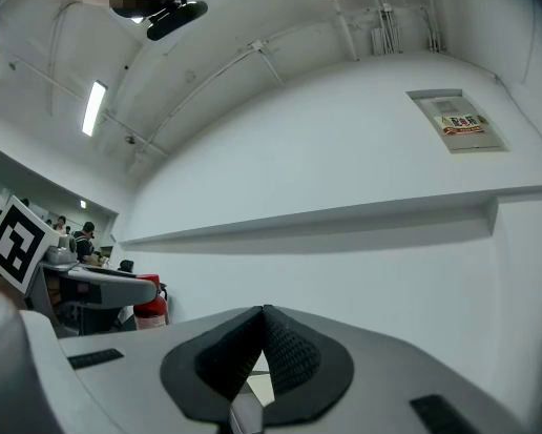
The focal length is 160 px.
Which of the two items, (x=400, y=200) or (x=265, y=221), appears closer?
(x=400, y=200)

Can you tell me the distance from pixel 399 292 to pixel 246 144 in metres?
1.370

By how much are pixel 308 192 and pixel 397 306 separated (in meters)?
0.642

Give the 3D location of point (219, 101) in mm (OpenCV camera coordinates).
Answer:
(-647, -1501, 1756)

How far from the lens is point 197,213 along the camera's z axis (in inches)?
45.99

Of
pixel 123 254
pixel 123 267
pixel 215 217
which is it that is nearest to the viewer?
pixel 215 217

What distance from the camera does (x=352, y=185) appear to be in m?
0.660

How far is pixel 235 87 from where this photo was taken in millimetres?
1601

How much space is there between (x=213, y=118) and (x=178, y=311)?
2371 millimetres

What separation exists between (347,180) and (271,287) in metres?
0.660

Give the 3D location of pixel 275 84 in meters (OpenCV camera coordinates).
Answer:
(0.070, -1.524, 1.554)

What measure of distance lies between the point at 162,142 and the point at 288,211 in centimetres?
284.6

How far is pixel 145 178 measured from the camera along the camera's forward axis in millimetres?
3123

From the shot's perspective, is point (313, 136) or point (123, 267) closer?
point (313, 136)

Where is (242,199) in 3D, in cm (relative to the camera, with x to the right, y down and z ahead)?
(-17.9, -11.2, 97.3)

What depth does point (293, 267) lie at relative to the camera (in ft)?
2.627

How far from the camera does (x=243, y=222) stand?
0.903m

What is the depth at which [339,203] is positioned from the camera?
65.4 centimetres

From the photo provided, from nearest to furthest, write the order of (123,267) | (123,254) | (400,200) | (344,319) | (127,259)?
(400,200), (344,319), (123,267), (127,259), (123,254)

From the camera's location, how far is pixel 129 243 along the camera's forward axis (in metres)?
2.258

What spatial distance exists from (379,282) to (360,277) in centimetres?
8.5

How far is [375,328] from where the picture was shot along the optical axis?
508mm

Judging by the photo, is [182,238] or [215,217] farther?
[182,238]
